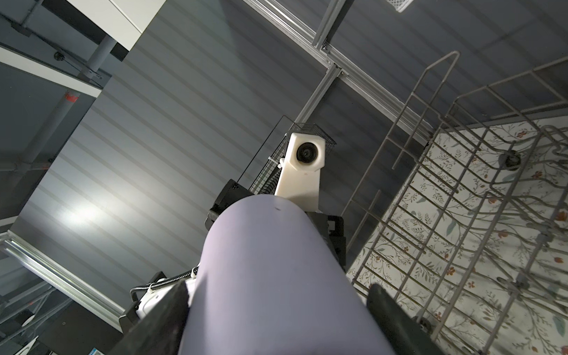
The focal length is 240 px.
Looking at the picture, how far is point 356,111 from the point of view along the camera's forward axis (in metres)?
0.79

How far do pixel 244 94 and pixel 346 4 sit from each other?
372 mm

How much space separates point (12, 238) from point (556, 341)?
1224mm

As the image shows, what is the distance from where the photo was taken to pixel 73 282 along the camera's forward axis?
0.73m

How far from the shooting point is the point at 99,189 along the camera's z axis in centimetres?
72.9

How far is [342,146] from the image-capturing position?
793 mm

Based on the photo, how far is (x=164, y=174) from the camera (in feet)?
2.44

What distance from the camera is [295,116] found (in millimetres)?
771

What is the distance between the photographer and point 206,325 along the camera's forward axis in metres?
0.07

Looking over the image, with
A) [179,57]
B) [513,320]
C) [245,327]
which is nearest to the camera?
[245,327]

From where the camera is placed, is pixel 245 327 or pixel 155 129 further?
pixel 155 129

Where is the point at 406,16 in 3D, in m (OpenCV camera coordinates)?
(0.261, -0.324, 0.488)

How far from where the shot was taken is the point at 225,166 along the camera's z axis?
761 mm

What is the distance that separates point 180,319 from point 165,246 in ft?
2.54

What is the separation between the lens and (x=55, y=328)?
76.3cm

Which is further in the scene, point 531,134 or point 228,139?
point 228,139

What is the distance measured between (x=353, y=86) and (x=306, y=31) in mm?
227

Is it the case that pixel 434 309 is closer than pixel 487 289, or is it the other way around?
pixel 487 289

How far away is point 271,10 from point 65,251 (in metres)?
0.96

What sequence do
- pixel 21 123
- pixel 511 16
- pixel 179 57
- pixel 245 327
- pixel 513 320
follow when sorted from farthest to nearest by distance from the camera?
pixel 21 123 → pixel 179 57 → pixel 511 16 → pixel 513 320 → pixel 245 327

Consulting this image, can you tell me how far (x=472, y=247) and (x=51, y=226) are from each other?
1.10 m

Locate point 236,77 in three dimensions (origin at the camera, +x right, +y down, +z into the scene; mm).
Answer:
(-156, -307, 743)

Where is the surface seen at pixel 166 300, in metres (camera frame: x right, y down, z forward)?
(-0.041, 0.040, 0.084)
